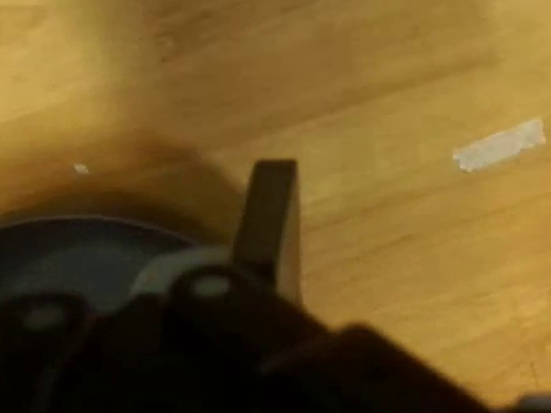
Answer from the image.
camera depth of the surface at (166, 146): 38 centimetres
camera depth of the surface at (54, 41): 37 centimetres
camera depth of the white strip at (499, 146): 38 centimetres
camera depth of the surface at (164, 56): 37 centimetres
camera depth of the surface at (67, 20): 36 centimetres
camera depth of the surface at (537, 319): 41 centimetres
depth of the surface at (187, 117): 38 centimetres
